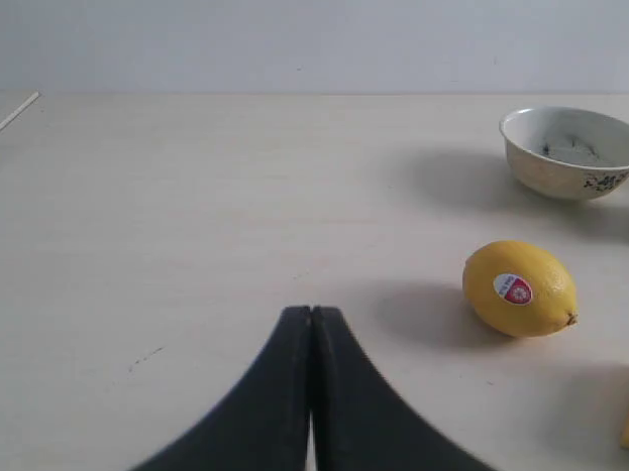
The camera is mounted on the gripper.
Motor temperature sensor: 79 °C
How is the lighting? Soft and fairly even, with faint shadows
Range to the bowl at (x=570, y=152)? About 50.2 cm
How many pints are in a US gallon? There are 8 US pints in one US gallon.
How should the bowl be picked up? Grip it gently by the rim and keep it level.
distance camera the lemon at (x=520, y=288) About 30.0 cm
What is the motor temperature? 79 °C
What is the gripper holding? Nothing visible
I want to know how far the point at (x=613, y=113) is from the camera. About 61.1 cm
